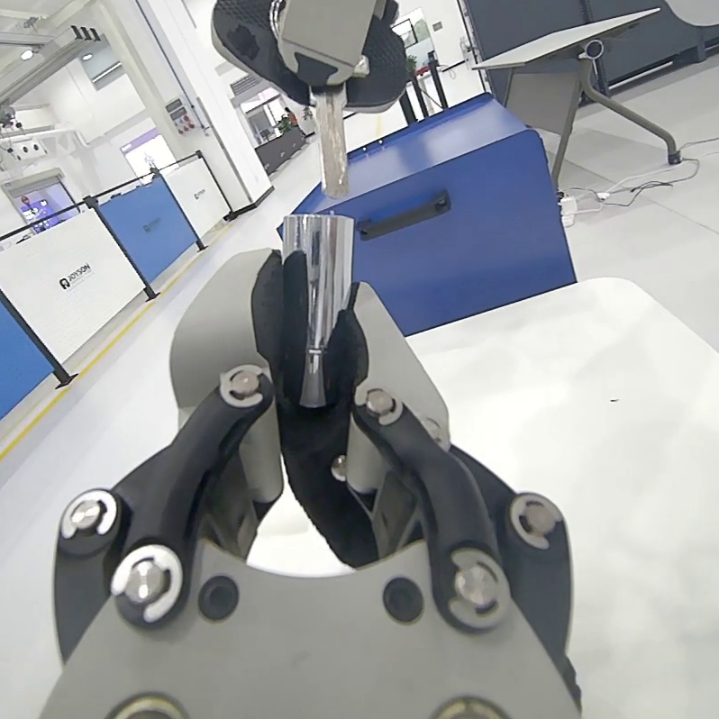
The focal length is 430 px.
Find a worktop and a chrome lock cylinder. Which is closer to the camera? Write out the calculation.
Worktop: at (620, 441), depth ~ 35.9 cm
Chrome lock cylinder: at (314, 280), depth ~ 11.7 cm
Depths: 11.7 < 35.9
Answer: chrome lock cylinder
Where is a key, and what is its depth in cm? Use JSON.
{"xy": [329, 147], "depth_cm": 12.1}
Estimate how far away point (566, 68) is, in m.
2.049
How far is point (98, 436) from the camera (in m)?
2.236
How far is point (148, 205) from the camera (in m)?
4.888
